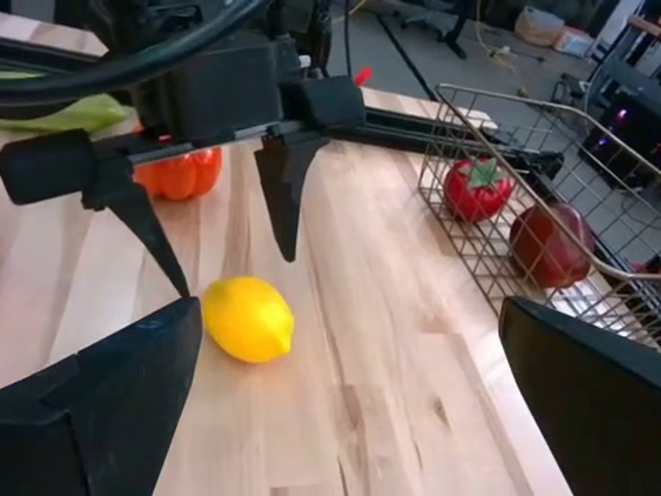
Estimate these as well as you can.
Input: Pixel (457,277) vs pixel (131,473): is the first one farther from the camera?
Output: Yes.
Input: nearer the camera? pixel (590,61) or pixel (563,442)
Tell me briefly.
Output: Going with pixel (563,442).
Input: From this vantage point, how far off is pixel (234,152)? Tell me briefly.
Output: Approximately 49.2 cm.
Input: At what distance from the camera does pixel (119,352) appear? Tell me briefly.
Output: Looks like 7.5 cm.
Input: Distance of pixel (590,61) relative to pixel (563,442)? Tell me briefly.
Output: Approximately 619.9 cm.
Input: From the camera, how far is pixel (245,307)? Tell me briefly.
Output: I'd estimate 28.5 cm.
